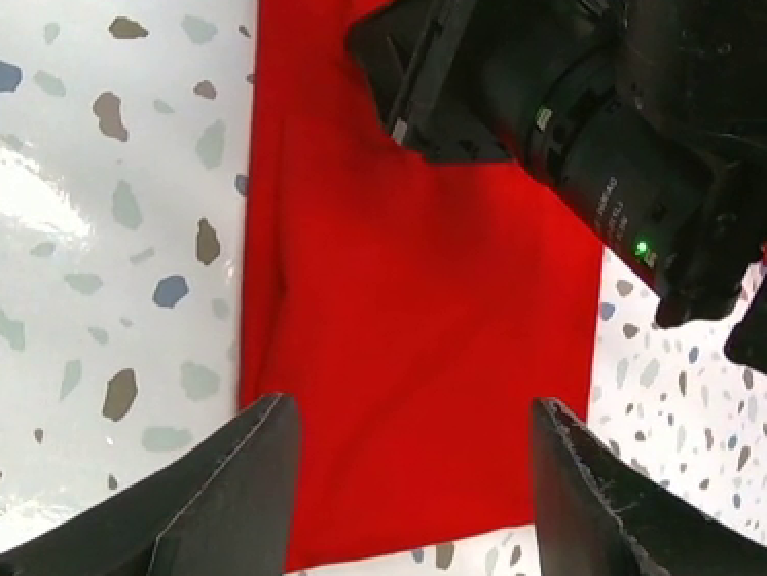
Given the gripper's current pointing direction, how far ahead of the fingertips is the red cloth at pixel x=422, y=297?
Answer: 190 mm
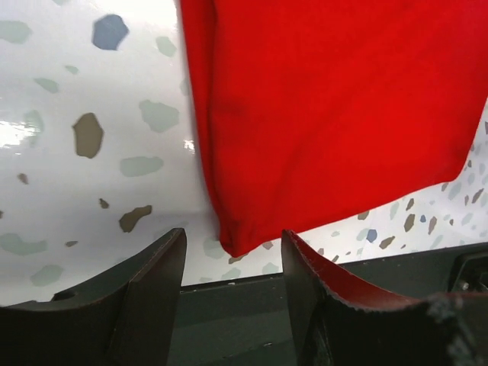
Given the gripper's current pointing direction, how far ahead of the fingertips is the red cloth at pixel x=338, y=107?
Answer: 76 mm
